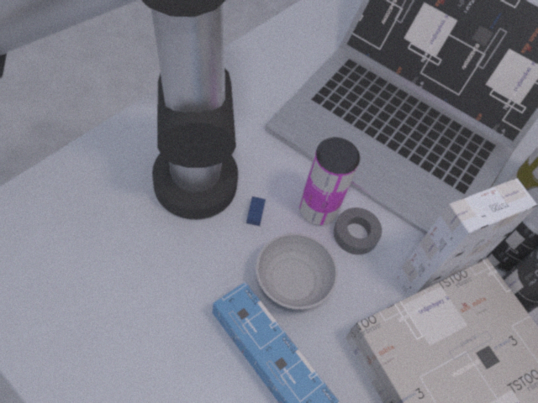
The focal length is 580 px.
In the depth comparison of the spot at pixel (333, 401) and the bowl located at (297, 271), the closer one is the spot at pixel (333, 401).
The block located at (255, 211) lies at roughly seventy-seven centimetres from the camera.
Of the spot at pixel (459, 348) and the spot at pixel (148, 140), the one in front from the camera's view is the spot at pixel (459, 348).
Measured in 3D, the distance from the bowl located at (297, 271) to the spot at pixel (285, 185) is thirteen centimetres.
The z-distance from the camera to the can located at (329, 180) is sixty-eight centimetres.
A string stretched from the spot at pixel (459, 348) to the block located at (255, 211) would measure thirty centimetres.
